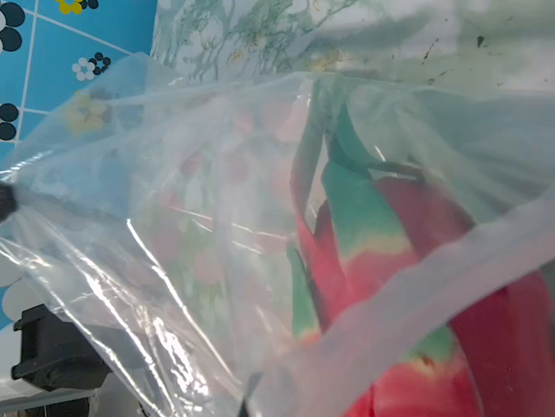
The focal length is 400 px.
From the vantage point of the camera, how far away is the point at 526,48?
18.2cm

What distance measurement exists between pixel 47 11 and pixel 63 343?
48.2cm

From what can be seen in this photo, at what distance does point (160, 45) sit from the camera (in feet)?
1.838

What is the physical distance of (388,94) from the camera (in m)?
0.235

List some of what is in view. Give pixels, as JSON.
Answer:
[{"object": "pale pink zip strip", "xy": [436, 273]}]

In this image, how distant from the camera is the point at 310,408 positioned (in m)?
0.083

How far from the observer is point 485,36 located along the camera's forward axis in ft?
0.647

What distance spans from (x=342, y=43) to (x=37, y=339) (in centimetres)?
40.6

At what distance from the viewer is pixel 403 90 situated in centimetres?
23.0

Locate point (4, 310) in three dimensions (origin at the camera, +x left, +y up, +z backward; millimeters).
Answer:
(463, -158, -670)

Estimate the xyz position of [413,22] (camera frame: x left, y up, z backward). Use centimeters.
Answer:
(-7.9, 10.2, -22.8)

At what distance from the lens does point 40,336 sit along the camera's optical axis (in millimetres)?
422

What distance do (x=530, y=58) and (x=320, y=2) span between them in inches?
6.30

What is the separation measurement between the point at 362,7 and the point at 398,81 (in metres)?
0.061

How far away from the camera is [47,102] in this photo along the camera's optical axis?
63.3 cm
